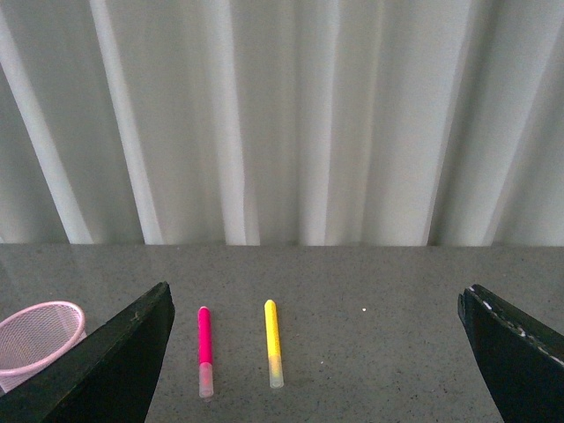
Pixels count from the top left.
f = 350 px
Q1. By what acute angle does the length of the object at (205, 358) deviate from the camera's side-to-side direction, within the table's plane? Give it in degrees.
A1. 78°

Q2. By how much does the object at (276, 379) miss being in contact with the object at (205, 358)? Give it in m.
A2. 0.066 m

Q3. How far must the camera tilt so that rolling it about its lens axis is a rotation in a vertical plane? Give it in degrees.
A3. 27°

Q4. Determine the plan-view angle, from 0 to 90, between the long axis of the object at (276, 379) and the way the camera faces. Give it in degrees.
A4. 5°

